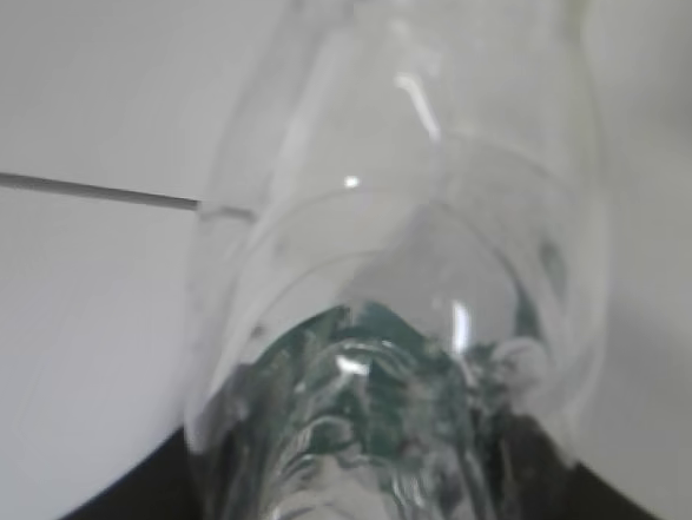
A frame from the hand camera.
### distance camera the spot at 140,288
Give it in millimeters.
392 millimeters

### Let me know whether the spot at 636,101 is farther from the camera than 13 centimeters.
yes

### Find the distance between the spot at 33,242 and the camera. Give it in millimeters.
332 millimeters

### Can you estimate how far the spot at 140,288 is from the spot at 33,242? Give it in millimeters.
78 millimeters

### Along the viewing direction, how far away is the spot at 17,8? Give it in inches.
10.8 inches

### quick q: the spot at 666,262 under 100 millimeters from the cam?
no

